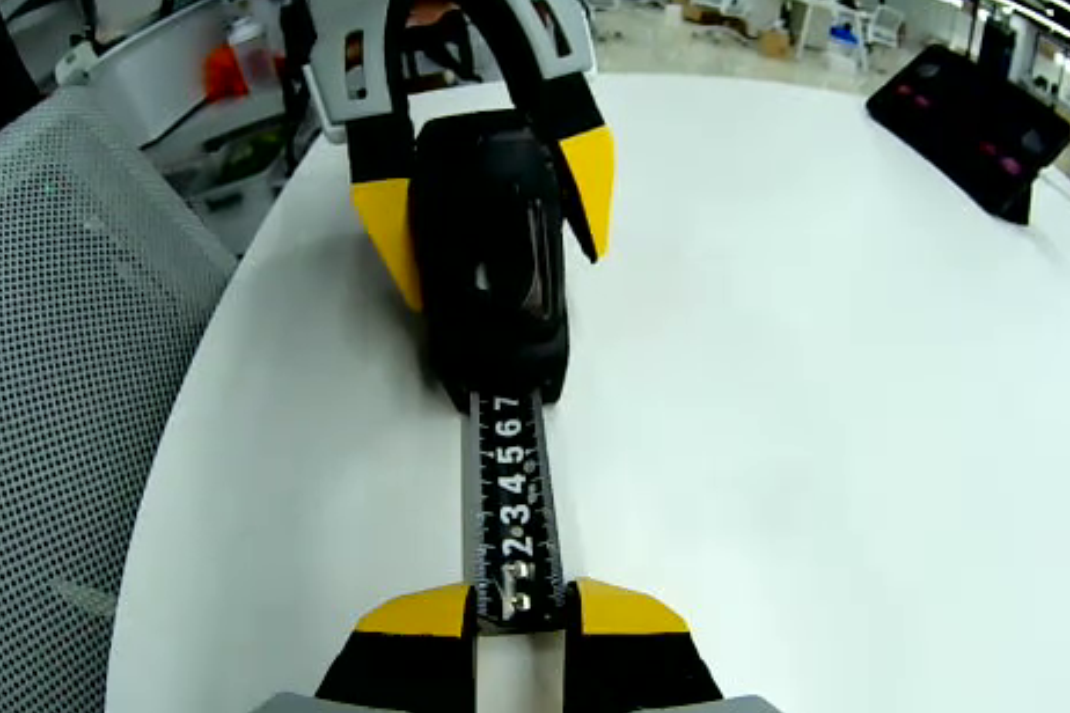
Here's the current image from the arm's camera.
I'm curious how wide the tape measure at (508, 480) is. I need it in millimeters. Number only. 24
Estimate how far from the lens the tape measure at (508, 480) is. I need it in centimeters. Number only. 14.1
